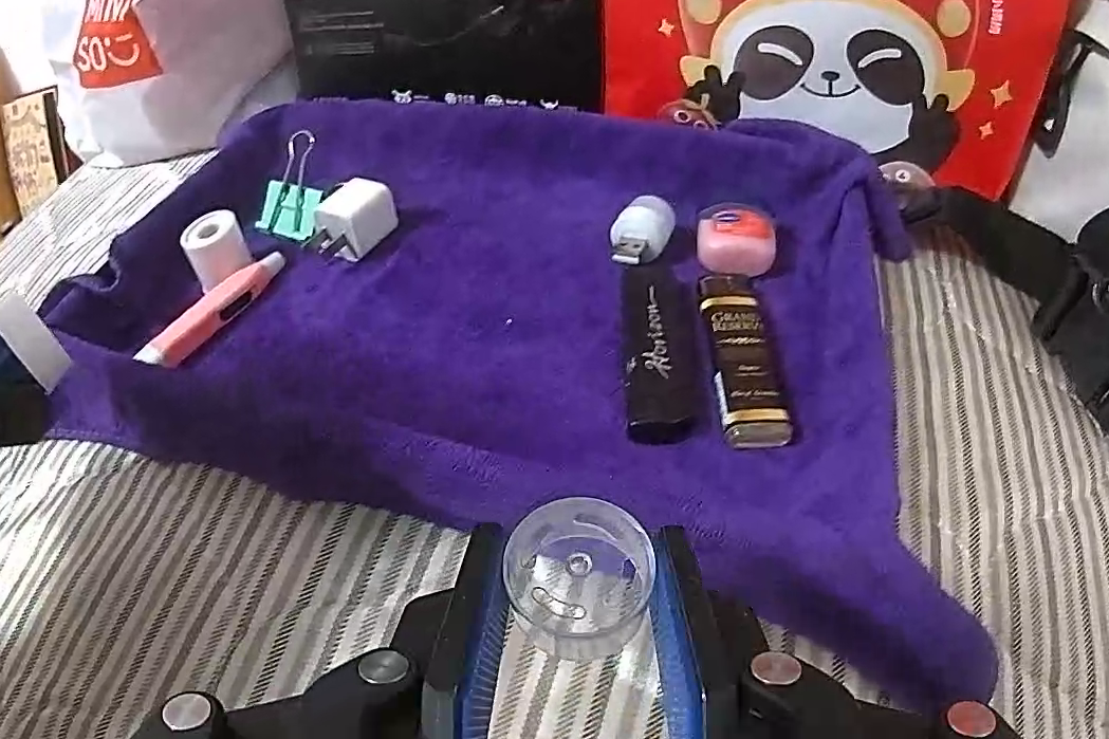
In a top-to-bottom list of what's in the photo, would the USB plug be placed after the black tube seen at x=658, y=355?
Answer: no
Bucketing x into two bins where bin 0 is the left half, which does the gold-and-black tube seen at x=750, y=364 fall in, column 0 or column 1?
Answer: column 1
